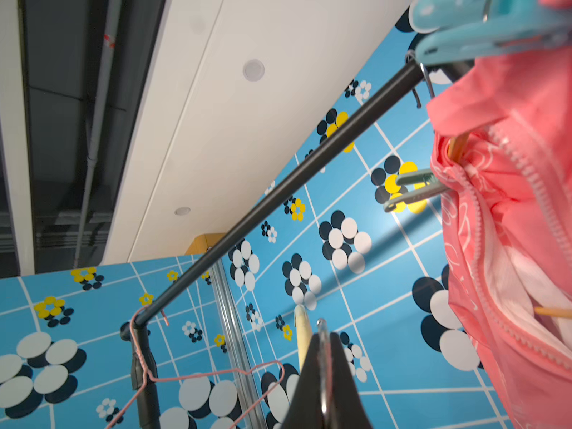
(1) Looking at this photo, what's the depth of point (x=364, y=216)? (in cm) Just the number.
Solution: 47.4
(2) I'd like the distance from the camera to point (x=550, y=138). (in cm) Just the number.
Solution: 8.0
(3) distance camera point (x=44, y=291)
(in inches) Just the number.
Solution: 26.6
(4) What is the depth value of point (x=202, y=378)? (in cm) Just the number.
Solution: 73.3
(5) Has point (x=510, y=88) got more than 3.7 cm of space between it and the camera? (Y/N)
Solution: Y.
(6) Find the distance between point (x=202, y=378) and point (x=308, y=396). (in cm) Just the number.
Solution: 81.3
